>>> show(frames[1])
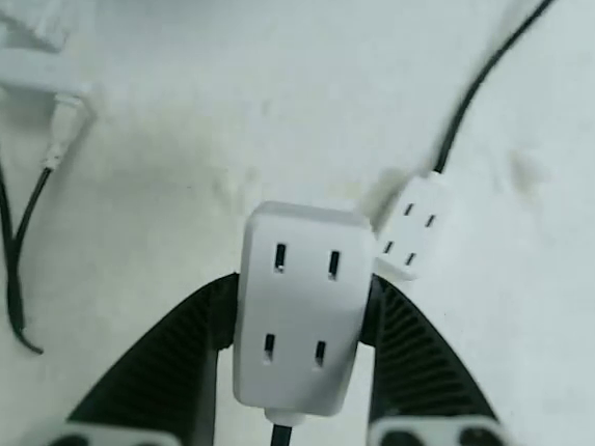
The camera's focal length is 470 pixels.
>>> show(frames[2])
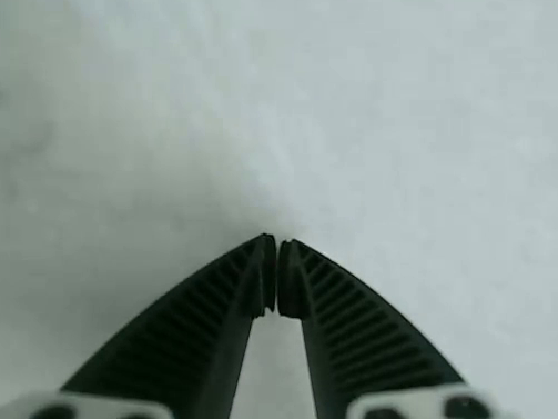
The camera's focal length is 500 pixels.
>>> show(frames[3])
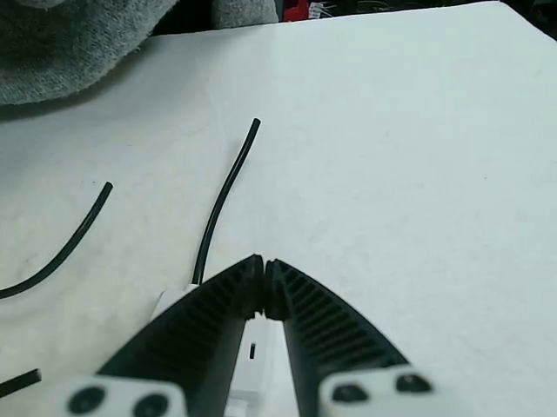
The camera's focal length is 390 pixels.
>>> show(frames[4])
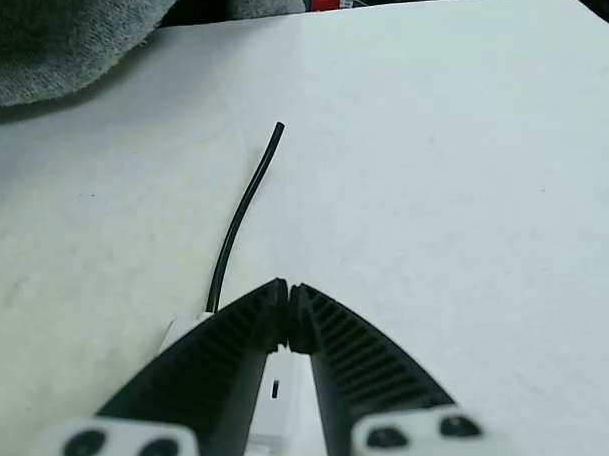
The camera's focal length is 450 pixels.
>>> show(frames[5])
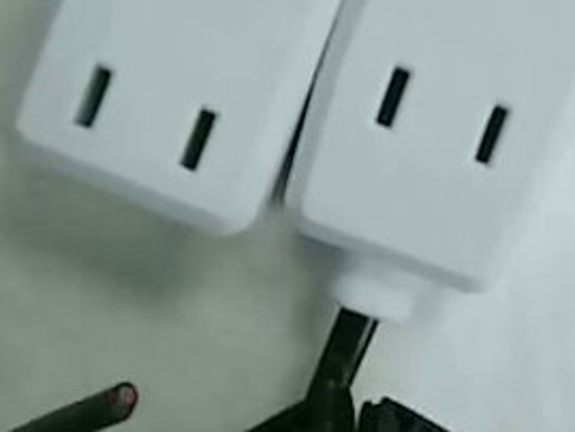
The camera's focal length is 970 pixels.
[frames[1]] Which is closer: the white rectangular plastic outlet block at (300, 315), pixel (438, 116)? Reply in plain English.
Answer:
The white rectangular plastic outlet block at (300, 315).
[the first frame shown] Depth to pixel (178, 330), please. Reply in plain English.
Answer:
That's 10.6 cm.
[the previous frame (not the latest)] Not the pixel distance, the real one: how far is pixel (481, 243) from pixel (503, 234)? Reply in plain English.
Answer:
About 1.4 cm, straight-line.
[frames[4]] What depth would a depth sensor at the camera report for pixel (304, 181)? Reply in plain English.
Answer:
I'd say 26.1 cm.
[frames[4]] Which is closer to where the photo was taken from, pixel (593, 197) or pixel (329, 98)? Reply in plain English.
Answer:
It looks like pixel (593, 197) is nearer.
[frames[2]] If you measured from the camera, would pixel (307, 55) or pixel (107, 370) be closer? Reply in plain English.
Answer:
Looks like pixel (107, 370).
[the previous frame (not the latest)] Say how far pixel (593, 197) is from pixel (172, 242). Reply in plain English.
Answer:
Somewhere around 23.6 cm.
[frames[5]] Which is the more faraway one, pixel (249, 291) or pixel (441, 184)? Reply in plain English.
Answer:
I think pixel (249, 291).
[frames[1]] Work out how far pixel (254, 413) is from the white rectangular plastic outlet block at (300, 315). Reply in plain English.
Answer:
I get 16.2 cm.
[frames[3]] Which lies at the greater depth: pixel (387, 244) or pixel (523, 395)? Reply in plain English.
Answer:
Pixel (387, 244), I'd say.
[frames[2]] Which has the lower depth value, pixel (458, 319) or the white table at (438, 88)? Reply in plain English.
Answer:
The white table at (438, 88).
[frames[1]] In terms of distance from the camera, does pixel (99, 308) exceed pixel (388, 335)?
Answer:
Yes
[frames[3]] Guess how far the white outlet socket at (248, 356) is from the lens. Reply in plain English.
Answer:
About 17.2 cm from the camera.
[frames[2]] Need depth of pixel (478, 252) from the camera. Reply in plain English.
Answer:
Somewhere near 12.8 cm.
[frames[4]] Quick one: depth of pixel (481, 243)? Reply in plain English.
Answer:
About 24.1 cm from the camera.
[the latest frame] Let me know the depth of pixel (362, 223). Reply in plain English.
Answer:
The depth is 11.0 cm.
